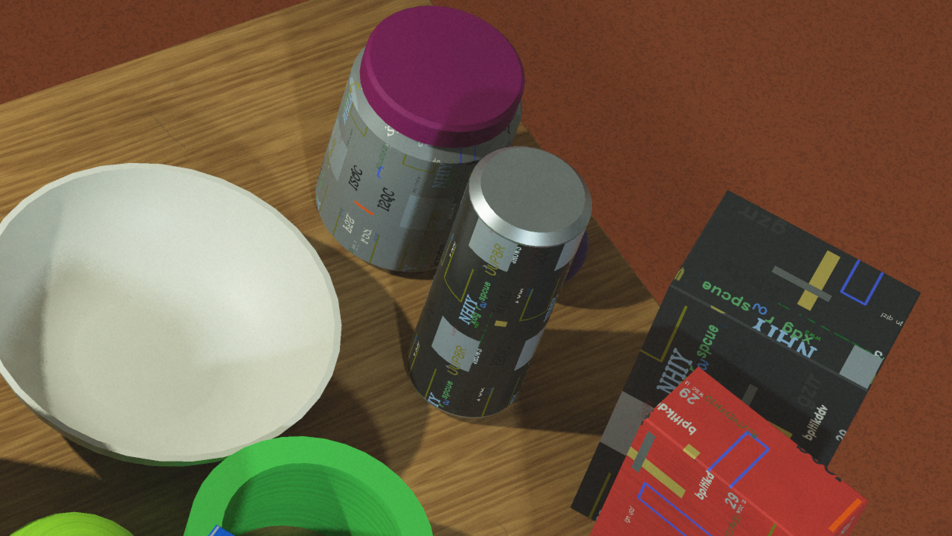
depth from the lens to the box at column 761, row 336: Roughly 1.42 m
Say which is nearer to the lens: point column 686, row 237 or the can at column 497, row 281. The can at column 497, row 281
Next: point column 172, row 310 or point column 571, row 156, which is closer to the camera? Point column 172, row 310
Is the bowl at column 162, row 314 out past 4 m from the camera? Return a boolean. False
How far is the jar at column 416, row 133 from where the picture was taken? Roughly 1.53 m
